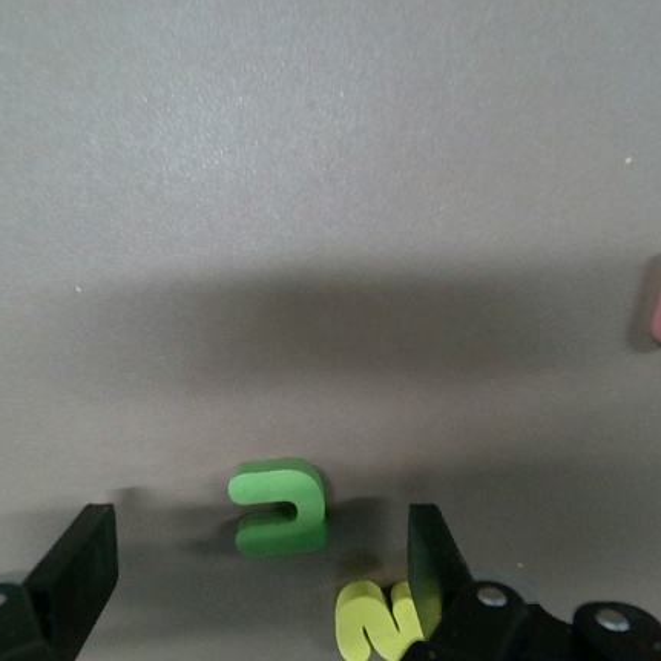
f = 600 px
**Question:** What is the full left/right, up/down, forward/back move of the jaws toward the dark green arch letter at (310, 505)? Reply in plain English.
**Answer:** The dark green arch letter at (310, 505) is 1.3 cm right, 1.0 cm up and 1.0 cm back.

